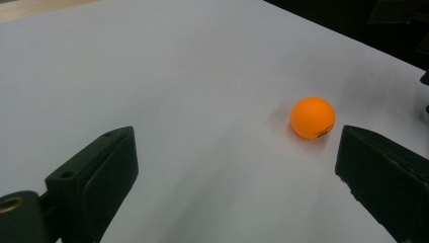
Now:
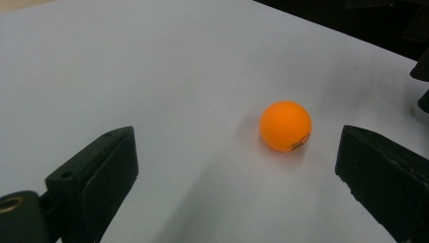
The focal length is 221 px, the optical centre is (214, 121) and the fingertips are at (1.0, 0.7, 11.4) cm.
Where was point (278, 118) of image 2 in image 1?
[308, 110]
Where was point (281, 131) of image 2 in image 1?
[310, 120]
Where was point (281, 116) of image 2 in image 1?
[309, 109]
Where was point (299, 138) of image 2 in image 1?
[325, 127]
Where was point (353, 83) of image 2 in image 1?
[369, 88]
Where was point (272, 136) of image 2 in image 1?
[301, 125]
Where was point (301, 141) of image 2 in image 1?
[325, 130]
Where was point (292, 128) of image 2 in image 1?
[319, 119]
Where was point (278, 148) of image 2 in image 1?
[305, 135]
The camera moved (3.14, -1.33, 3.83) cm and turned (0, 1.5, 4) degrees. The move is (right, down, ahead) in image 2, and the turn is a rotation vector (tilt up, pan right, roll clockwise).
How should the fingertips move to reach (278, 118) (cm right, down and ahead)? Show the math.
Same point in image 1: (308, 110)
Lens distortion: small
Without the rotation = (308, 110) rotated by (0, -1.5, -4) degrees = (300, 104)
Parallax in x = 300 - 278 = 22 px
Pixels from centre = 300 - 214 = 86 px
Depth = (focal length * move right - pixels from centre * move ahead) / parallax = (221 * 3.14 - 86 * 3.83) / 22 = (693.94 - 329.38) / 22 = 364.56 / 22 = 16.6 cm
Right of the camera = (x - centre x) * depth / focal length = (278 - 214) * 16.6 / 221 = 4.8 cm
Down from the camera = (y - centre y) * depth / focal length = (118 - 121) * 16.6 / 221 = -0.2 cm
From the fingertips = (right, down, depth) - fingertips = (4.8, -0.2, 16.6) - (1.0, 0.7, 11.4) = (3.8, -0.9, 5.2) cm
Between the fingers? no
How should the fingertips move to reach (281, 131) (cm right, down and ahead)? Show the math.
Same point in image 1: (310, 120)
Lens distortion: small
Without the rotation = (310, 120) rotated by (0, -1.5, -4) degrees = (303, 114)
Parallax in x = 303 - 281 = 22 px
Pixels from centre = 303 - 214 = 89 px
Depth = (focal length * move right - pixels from centre * move ahead) / parallax = (221 * 3.14 - 89 * 3.83) / 22 = (693.94 - 340.87) / 22 = 353.07 / 22 = 16.0 cm
Right of the camera = (x - centre x) * depth / focal length = (281 - 214) * 16.0 / 221 = 4.9 cm
Down from the camera = (y - centre y) * depth / focal length = (131 - 121) * 16.0 / 221 = 0.7 cm
From the fingertips = (right, down, depth) - fingertips = (4.9, 0.7, 16.0) - (1.0, 0.7, 11.4) = (3.9, 0.0, 4.6) cm
Between the fingers? no
